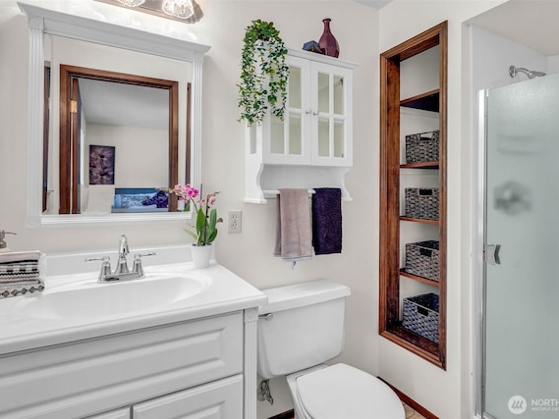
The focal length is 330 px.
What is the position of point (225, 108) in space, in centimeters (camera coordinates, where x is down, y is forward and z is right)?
(-49, 160, -26)

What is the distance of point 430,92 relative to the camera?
5.73 ft

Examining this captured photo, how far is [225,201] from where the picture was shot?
1609mm

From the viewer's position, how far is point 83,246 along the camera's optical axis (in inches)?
52.9

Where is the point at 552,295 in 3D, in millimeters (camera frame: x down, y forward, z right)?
(341, 1294, 1078)

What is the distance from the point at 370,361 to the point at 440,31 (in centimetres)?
187

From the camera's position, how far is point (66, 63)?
51.4 inches

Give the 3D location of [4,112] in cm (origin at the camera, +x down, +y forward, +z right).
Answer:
(-35, 121, -99)

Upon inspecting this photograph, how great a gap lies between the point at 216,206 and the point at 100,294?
61 centimetres

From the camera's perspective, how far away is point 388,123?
1.97 metres

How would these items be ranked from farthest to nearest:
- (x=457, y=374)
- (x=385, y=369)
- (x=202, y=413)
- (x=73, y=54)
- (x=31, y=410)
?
(x=385, y=369), (x=457, y=374), (x=73, y=54), (x=202, y=413), (x=31, y=410)

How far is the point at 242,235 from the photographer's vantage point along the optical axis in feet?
5.45

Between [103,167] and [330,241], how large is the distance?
109 centimetres

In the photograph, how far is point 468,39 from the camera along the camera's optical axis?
155cm

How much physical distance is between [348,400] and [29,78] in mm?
1700

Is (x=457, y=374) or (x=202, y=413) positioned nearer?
(x=202, y=413)

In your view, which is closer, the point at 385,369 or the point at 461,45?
the point at 461,45

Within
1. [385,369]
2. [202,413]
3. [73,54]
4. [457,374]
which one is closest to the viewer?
[202,413]

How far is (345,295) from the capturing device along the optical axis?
1666 mm

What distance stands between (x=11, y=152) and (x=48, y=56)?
0.39 metres

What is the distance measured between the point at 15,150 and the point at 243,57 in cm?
98

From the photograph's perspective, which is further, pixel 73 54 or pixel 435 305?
pixel 435 305

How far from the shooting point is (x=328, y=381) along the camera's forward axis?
1.41 meters
